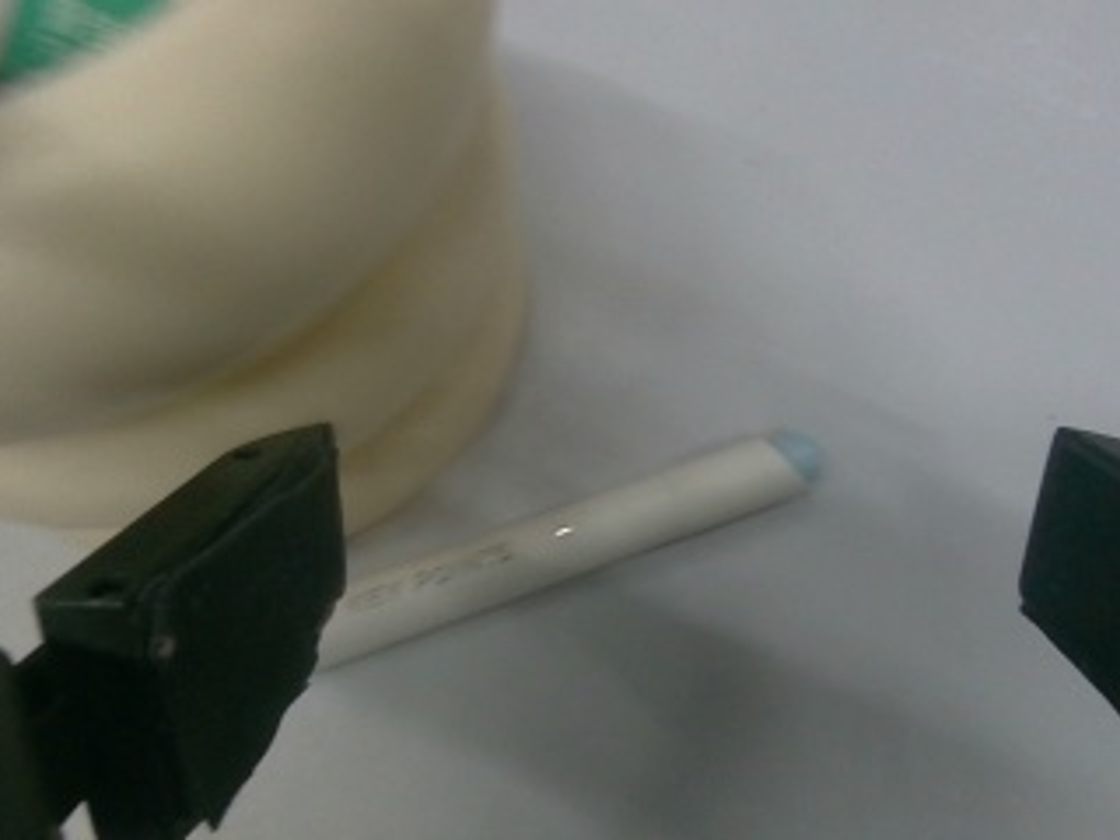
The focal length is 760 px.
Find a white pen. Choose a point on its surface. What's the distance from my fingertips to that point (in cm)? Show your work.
Where the fingertips would meet: at (664, 464), depth ≈ 11.2 cm
White pen: at (565, 537), depth ≈ 13.2 cm
Forward = object depth - fingertip depth = 13.2 - 11.2 = 2.0 cm
Right of the fingertips ≈ -1.6 cm
Down from the fingertips ≈ 1.4 cm
Total distance = √(forward² + right² + down²) = √(2.0² + (-1.6)² + 1.4²) = 2.9 cm
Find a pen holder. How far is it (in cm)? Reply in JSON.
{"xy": [194, 246], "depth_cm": 6.0}
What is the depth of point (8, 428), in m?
0.06
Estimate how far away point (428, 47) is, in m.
0.07
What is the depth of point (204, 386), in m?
0.07
